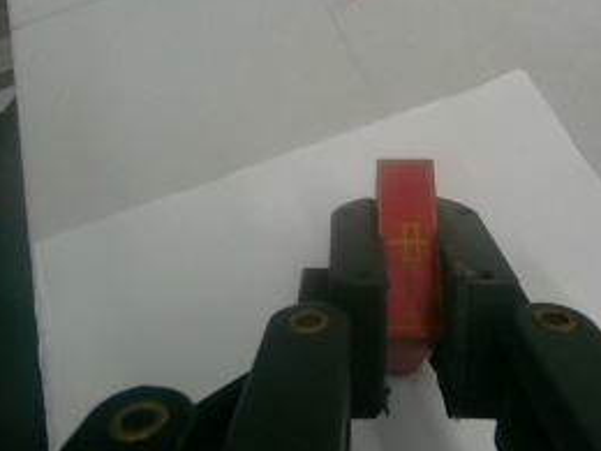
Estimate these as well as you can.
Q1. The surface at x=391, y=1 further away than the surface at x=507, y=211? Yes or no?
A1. yes

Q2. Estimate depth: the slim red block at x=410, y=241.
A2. Estimated at 8.9 cm.

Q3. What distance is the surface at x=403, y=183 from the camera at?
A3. I'd say 9.4 cm.

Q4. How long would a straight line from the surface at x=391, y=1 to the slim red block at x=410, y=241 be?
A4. Approximately 11.1 cm.

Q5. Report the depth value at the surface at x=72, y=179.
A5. I'd say 15.7 cm.

